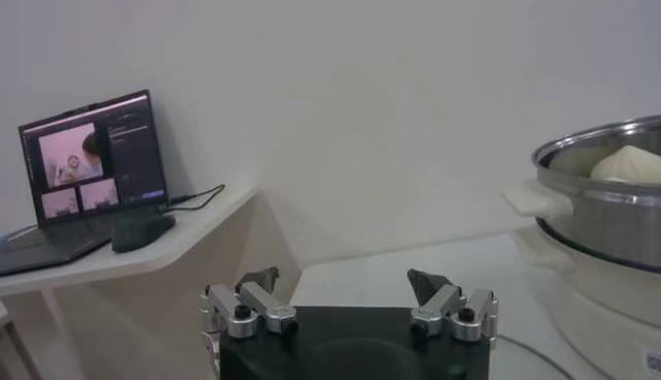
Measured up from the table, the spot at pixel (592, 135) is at 8.3in.
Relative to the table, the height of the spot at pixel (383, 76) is 13.9in.
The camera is 13.6in above the table.
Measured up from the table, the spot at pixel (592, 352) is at 1.0in.
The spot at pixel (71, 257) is 8.8in above the table.
